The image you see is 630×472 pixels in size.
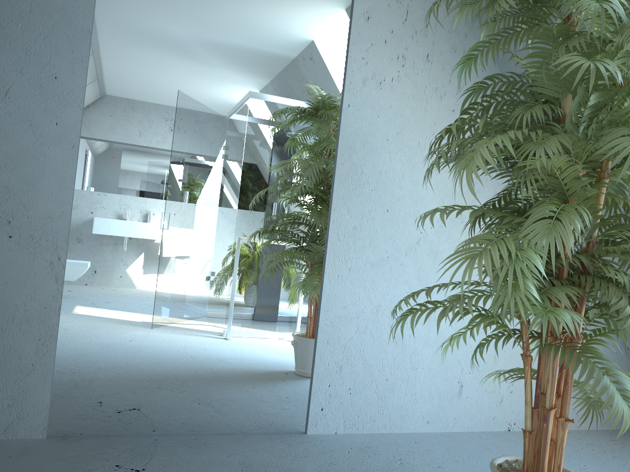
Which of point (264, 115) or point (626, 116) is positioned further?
point (264, 115)

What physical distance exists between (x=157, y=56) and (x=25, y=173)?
2.31 feet

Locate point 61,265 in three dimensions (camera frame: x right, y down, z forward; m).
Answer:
(-1.00, 0.12, 2.16)

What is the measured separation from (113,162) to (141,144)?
0.14 meters

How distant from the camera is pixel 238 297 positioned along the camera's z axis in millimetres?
2416

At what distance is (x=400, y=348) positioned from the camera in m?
2.67

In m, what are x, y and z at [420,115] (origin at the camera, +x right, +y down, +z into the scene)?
(0.52, -0.59, 2.67)

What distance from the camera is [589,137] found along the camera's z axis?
154 cm

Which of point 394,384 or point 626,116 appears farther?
point 394,384

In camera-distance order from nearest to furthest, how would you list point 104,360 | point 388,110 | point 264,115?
point 104,360
point 264,115
point 388,110

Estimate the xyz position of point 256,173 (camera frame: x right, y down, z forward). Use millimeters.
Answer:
(-261, -281, 2427)

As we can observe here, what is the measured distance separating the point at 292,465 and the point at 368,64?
1.80 meters

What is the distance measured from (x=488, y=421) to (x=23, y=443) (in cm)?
217

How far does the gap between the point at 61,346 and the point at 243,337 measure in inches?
29.1

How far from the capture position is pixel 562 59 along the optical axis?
4.25 ft

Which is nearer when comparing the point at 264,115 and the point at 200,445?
the point at 200,445

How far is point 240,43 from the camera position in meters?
2.39

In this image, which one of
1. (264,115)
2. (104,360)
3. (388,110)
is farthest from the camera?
(388,110)

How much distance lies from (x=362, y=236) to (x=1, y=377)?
1608 millimetres

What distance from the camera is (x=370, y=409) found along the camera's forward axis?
8.62 ft

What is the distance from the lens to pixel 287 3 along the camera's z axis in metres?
2.45

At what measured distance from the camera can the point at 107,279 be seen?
223 centimetres

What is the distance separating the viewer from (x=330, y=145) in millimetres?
2540
